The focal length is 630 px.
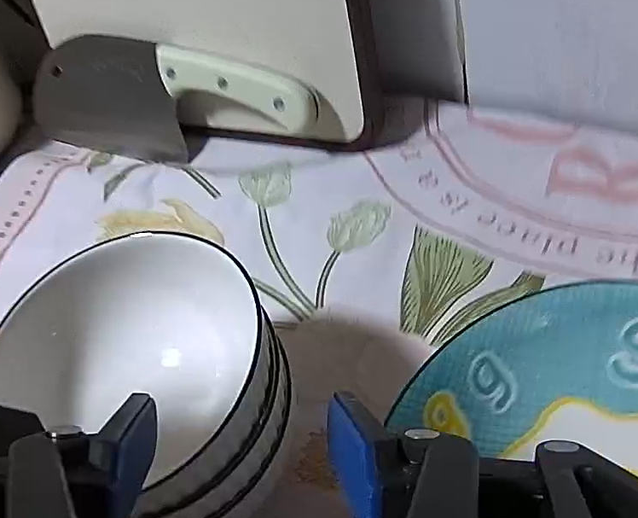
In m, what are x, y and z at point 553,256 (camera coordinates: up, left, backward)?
(0.002, -0.126, -0.326)

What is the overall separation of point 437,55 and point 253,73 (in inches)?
4.77

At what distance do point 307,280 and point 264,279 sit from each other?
1.00 inches

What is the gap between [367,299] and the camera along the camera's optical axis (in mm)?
334

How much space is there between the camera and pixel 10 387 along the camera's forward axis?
0.234 meters

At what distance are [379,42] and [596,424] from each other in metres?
0.277

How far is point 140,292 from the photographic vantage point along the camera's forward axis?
252 millimetres

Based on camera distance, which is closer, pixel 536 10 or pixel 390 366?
pixel 390 366

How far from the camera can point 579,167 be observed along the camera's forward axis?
361 millimetres

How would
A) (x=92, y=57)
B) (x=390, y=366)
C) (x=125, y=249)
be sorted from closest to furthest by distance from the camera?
(x=125, y=249) < (x=390, y=366) < (x=92, y=57)

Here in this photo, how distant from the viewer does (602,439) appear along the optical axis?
236 mm

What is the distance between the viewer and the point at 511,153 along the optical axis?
0.377 m

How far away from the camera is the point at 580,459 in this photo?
0.299 ft

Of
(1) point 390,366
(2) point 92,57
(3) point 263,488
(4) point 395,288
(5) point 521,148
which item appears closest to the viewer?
(3) point 263,488

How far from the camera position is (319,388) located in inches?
12.04

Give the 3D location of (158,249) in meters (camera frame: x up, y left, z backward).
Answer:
(0.004, 0.064, -0.248)

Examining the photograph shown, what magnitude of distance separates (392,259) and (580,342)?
121 mm

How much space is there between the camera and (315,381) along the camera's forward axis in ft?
1.012

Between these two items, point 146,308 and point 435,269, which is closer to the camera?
point 146,308

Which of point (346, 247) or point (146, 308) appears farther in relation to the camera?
point (346, 247)

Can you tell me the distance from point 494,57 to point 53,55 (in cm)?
32.1

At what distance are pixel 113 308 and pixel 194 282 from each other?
0.123 ft

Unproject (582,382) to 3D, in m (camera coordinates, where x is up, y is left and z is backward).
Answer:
(-0.052, -0.114, -0.252)
